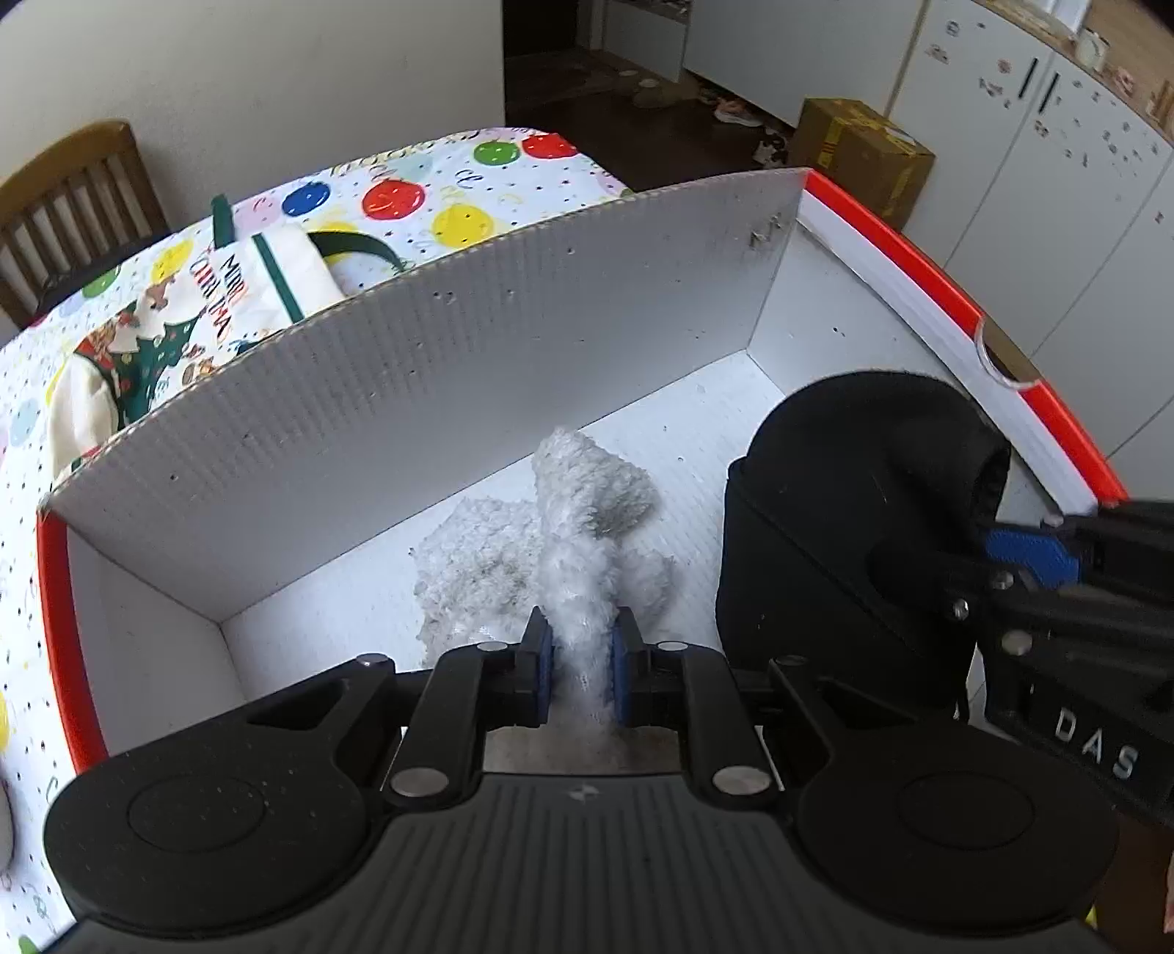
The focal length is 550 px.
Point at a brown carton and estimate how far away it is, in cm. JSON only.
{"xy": [882, 166], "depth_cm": 114.6}
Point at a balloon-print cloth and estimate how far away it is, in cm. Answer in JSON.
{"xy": [438, 197], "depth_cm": 31.7}
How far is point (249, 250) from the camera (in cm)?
23.8
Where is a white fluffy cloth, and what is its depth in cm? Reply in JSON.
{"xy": [495, 561], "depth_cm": 17.3}
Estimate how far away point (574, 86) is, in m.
1.972
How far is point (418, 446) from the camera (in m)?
0.182
